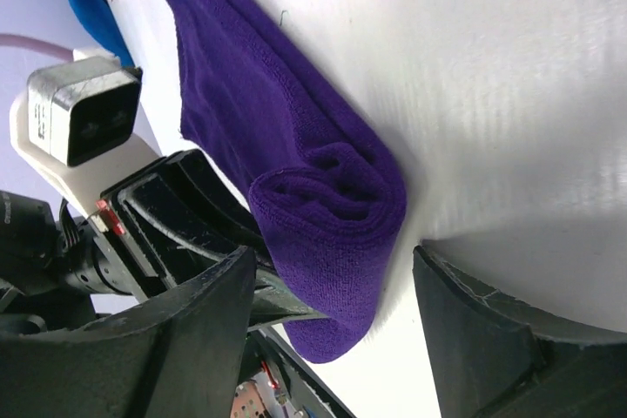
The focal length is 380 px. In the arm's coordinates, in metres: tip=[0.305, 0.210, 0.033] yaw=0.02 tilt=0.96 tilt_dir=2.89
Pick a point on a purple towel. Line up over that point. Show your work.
Purple towel: at (269, 119)
Spot straight below the gripper: (387, 225)
Error right in the image ≈ -0.077 m
Error up in the image ≈ 0.025 m
Image right, in the arm's axes = (cos(yaw), sin(yaw)) = (cos(0.02), sin(0.02)) = (1.000, 0.020)
Image up, in the arm's axes = (-sin(yaw), cos(yaw)) = (-0.020, 1.000)
Move = error right × image right + error up × image up = -0.077 × (1.000, 0.020) + 0.025 × (-0.020, 1.000) = (-0.077, 0.023) m
Goal = tip + move = (0.305, 0.210) + (-0.077, 0.023) = (0.228, 0.233) m
Distance to move = √((-0.077)² + 0.023²) = 0.080 m
Lined up to begin with (within 0.02 m)? 0.080 ≥ 0.02, so no
